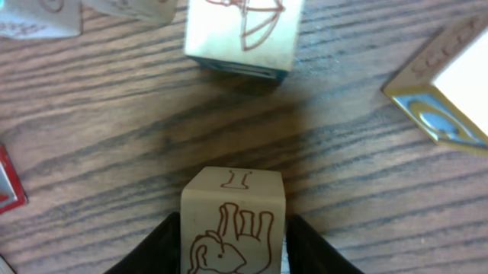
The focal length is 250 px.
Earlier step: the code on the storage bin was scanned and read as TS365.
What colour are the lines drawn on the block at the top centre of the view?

Reddish brown

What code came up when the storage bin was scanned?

The storage bin's code was TS365.

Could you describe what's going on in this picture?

Several pale, toy-like blocks are spread over a brown surface with a wood grain. One of them, with dark line drawings on its faces, sits between two dark gripper fingers at the bottom. Other blocks are partly cut off around the edges, including one with yellow and blue on its side at the right.

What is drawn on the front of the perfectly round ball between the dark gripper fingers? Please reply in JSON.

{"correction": "The object between the gripper fingers is a block, not a round ball", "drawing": "dark outlines that look like a hand with raised fingers"}

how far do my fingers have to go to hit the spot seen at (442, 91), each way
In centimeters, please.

5.1 centimeters right, 5.6 centimeters up and 1.1 centimeters back in the gripper frame.

